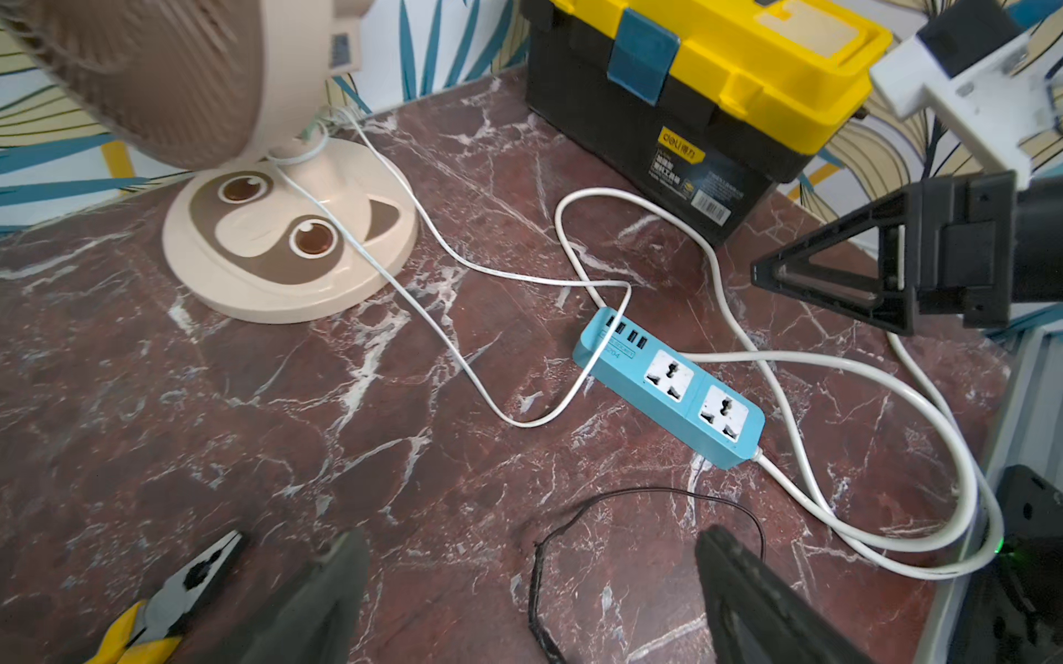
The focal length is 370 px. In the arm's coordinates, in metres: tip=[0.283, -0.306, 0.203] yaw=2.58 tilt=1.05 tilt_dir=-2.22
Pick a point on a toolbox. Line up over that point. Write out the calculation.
Toolbox: pixel (706, 93)
Going straight down, the gripper lands at: (489, 569)
Error right in the picture ≈ 0.169 m
Error up in the picture ≈ 0.344 m
Picture right, in the arm's axes = (cos(yaw), sin(yaw)) = (cos(2.58), sin(2.58)) = (-0.846, 0.533)
Picture up, in the arm's axes = (-sin(yaw), cos(yaw)) = (-0.533, -0.846)
Move = error right * picture right + error up * picture up = 0.169 * (-0.846, 0.533) + 0.344 * (-0.533, -0.846) = (-0.326, -0.201) m
New position = tip + move = (0.283, -0.306) + (-0.326, -0.201) = (-0.043, -0.507) m
Length of the move = sqrt((-0.326)^2 + (-0.201)^2) = 0.383 m
Lined up before moving (within 0.02 m)? 0.383 >= 0.02, so no
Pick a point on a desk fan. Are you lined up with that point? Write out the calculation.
Desk fan: pixel (197, 77)
Going straight down, the gripper lands at: (489, 569)
Error right in the picture ≈ -0.163 m
Error up in the picture ≈ 0.186 m
Picture right, in the arm's axes = (cos(yaw), sin(yaw)) = (cos(2.58), sin(2.58)) = (-0.846, 0.533)
Picture up, in the arm's axes = (-sin(yaw), cos(yaw)) = (-0.533, -0.846)
Move = error right * picture right + error up * picture up = -0.163 * (-0.846, 0.533) + 0.186 * (-0.533, -0.846) = (0.039, -0.244) m
New position = tip + move = (0.283, -0.306) + (0.039, -0.244) = (0.322, -0.550) m
Length of the move = sqrt(0.039^2 + (-0.244)^2) = 0.247 m
Lined up (within 0.02 m)? 0.247 >= 0.02, so no
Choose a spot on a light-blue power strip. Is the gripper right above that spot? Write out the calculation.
Light-blue power strip: pixel (659, 381)
Going straight down, the gripper lands at: (489, 569)
Error right in the picture ≈ 0.131 m
Error up in the picture ≈ 0.125 m
Picture right, in the arm's axes = (cos(yaw), sin(yaw)) = (cos(2.58), sin(2.58)) = (-0.846, 0.533)
Picture up, in the arm's axes = (-sin(yaw), cos(yaw)) = (-0.533, -0.846)
Move = error right * picture right + error up * picture up = 0.131 * (-0.846, 0.533) + 0.125 * (-0.533, -0.846) = (-0.177, -0.036) m
New position = tip + move = (0.283, -0.306) + (-0.177, -0.036) = (0.106, -0.342) m
Length of the move = sqrt((-0.177)^2 + (-0.036)^2) = 0.181 m
Lined up (within 0.02 m)? 0.181 >= 0.02, so no
